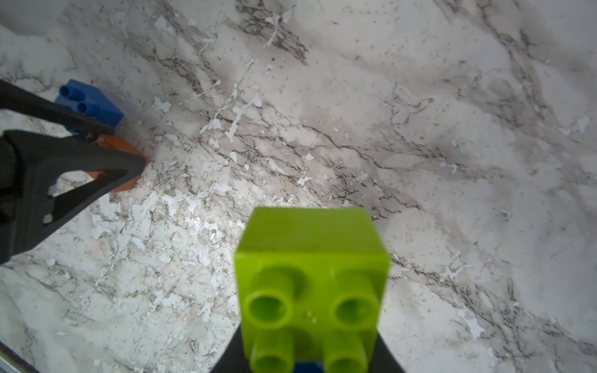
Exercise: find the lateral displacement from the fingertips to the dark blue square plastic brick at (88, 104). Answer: I'd say 15.8 centimetres left.
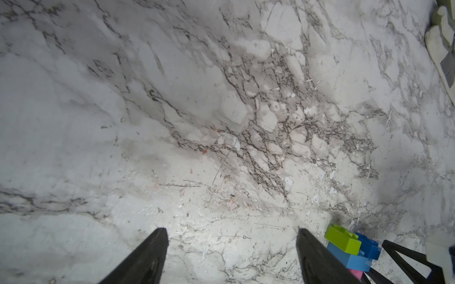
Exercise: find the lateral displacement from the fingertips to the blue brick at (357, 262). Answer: I'd say 18.5 centimetres right.
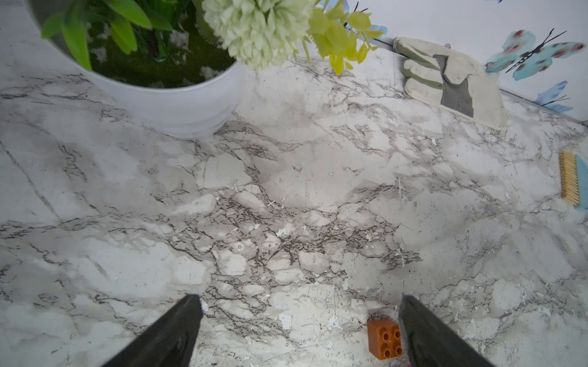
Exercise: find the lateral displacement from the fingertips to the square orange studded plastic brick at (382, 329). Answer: I'd say 10.1 centimetres right.
